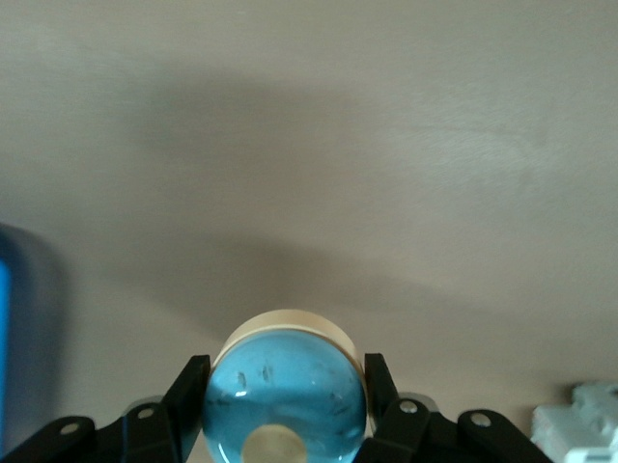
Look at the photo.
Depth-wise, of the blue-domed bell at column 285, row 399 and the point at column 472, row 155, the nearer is the blue-domed bell at column 285, row 399.
